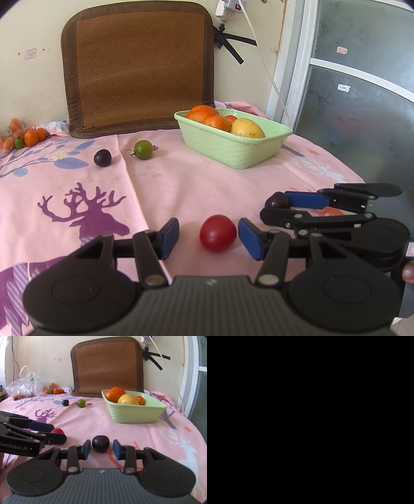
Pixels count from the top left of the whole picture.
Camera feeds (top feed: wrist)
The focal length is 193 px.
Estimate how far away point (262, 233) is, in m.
0.108
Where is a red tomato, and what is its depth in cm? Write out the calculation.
Location: (218, 233)
Edges: (203, 247), (231, 220)
Span in pixels = √((231 - 203)² + (247 - 220)²) = 39 px
Real span ≈ 3.2 cm
Depth = focal length · real span / span in pixels = 193 · 3.2 / 39 = 15.8 cm
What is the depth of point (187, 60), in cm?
42.6
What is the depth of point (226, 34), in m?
0.445
